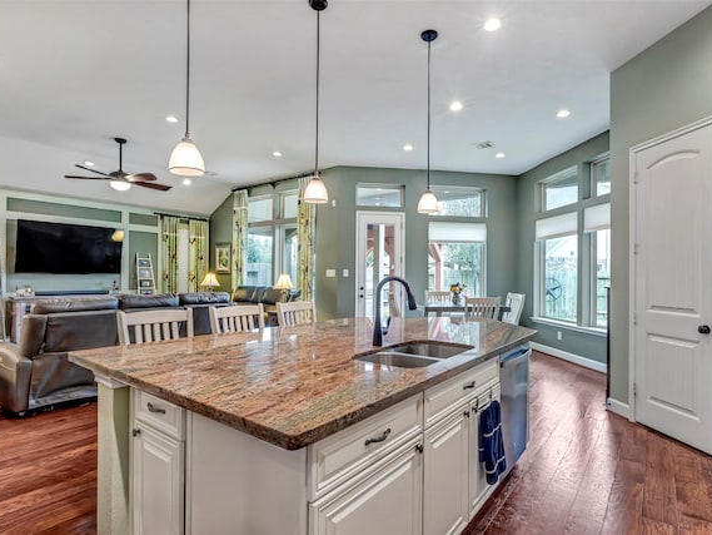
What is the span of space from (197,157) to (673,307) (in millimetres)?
3589

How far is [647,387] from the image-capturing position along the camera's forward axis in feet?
10.2

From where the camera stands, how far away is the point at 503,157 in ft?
19.5

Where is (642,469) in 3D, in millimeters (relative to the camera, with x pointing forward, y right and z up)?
(2465, 1827, -1284)

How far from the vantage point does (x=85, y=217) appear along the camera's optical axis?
781cm

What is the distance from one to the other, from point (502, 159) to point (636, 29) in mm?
3197

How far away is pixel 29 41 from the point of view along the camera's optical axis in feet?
10.6

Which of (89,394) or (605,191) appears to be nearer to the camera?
(89,394)

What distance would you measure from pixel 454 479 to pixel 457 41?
9.93 feet

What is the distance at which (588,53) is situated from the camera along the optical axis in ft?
10.5

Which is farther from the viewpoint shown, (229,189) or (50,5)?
(229,189)

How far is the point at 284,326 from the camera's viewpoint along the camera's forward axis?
9.00 feet

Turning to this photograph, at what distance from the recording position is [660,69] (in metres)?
3.03

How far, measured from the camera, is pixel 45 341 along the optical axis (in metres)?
3.45

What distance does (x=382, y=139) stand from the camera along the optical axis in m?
5.32

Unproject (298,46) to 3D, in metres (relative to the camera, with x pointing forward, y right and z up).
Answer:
(3.19, -0.46, 1.78)

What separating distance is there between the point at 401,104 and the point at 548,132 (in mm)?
2073

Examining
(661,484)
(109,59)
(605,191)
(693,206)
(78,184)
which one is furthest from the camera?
(78,184)

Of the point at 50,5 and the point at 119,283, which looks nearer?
the point at 50,5

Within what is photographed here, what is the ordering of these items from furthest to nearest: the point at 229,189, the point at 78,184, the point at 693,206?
the point at 229,189
the point at 78,184
the point at 693,206

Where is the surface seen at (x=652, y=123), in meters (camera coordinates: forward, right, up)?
(3.10, 2.38, 1.15)

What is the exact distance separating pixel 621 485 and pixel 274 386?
224 cm

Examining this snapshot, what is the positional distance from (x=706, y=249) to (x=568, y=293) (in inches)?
128
